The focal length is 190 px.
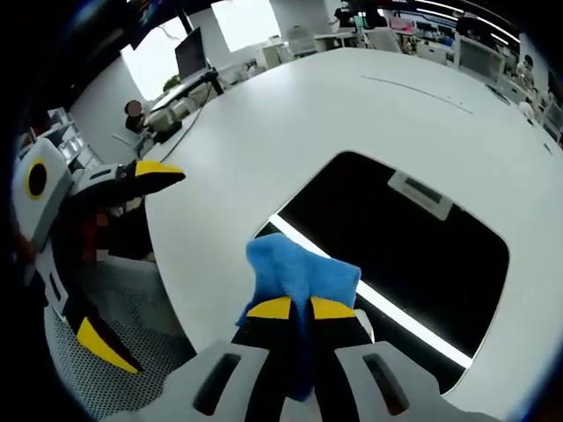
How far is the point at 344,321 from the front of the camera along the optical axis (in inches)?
2.96

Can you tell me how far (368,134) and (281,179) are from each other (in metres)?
0.13

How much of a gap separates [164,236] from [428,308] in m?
0.31

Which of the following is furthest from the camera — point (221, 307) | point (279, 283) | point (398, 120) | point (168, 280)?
point (398, 120)

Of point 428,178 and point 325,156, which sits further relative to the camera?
point 325,156

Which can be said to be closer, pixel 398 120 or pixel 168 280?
pixel 168 280

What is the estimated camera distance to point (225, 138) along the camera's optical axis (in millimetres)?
314

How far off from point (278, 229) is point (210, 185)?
13.8cm

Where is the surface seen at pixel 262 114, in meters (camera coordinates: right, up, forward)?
(-0.059, 0.201, 0.330)

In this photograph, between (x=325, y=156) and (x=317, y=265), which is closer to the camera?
(x=317, y=265)

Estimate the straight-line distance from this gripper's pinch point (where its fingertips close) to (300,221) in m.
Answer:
0.06

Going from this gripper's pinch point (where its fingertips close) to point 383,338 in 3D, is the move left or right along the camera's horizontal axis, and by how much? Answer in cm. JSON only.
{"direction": "right", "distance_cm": 5.2}

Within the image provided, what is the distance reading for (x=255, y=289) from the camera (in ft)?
0.41

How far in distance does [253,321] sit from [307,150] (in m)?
0.20

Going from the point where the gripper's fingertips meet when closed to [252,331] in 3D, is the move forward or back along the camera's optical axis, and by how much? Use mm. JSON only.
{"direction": "back", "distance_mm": 60}

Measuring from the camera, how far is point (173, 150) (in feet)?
1.25

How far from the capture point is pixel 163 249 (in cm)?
20.5

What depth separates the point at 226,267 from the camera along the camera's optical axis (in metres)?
0.17

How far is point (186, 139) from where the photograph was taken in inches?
15.46

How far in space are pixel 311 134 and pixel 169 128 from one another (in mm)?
521

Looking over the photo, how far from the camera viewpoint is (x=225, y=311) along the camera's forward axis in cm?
14.2

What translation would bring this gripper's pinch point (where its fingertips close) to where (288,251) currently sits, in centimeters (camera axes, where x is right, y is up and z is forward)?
(-1.4, 2.9, 0.2)

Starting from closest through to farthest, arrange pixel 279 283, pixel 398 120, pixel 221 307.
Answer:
pixel 279 283 → pixel 221 307 → pixel 398 120

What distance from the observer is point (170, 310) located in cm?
15.5

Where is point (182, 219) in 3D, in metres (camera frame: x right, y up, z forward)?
(-0.151, -0.006, 0.224)

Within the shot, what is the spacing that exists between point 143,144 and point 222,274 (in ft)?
9.20

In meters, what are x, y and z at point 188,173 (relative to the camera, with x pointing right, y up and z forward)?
(-0.182, 0.073, 0.285)
